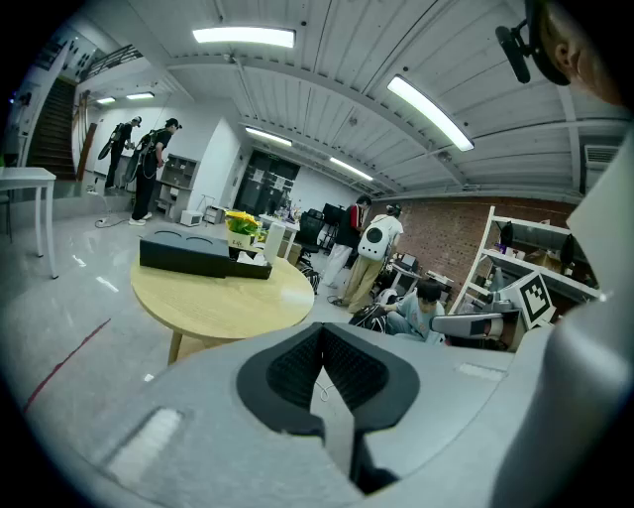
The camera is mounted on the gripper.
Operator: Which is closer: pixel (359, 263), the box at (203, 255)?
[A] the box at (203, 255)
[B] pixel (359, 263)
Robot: [A]
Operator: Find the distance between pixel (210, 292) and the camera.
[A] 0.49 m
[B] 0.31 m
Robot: [B]
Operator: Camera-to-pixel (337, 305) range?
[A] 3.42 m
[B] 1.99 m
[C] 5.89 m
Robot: [B]
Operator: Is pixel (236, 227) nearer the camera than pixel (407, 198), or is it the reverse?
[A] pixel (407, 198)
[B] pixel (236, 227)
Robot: [B]
